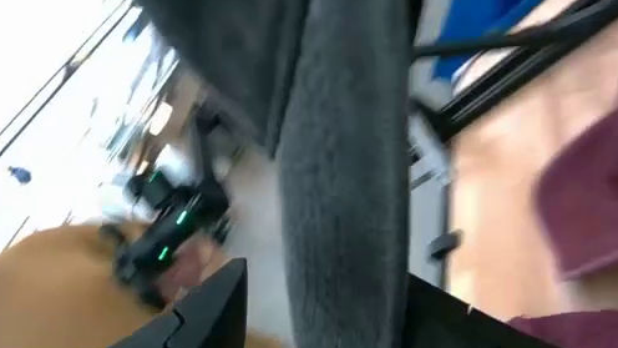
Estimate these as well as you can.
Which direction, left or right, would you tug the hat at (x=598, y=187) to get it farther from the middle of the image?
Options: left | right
right
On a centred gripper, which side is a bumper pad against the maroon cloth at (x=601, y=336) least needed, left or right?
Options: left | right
left
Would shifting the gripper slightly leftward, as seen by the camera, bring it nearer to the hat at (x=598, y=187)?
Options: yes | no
no
